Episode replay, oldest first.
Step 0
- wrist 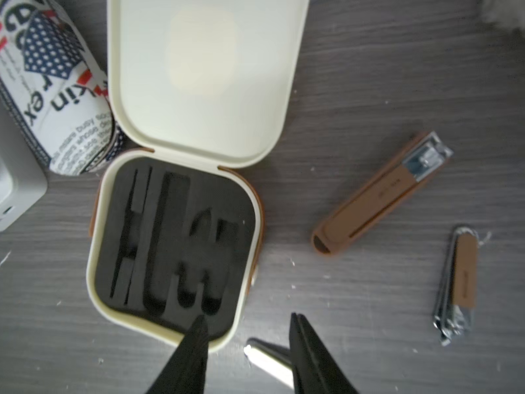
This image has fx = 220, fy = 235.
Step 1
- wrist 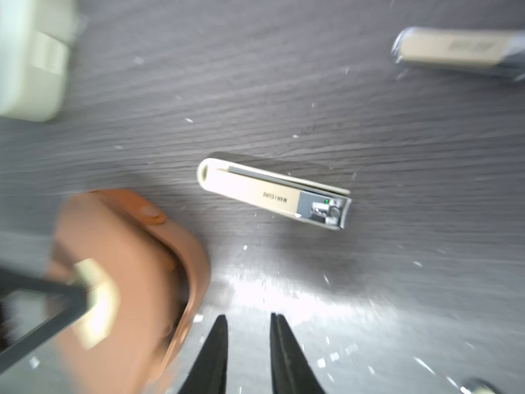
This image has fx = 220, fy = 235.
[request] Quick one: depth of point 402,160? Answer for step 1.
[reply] About 0.111 m
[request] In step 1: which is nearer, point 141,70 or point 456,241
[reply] Point 456,241
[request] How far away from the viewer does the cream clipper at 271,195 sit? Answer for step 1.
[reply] About 0.119 m
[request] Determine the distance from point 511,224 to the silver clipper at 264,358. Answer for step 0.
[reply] About 0.164 m
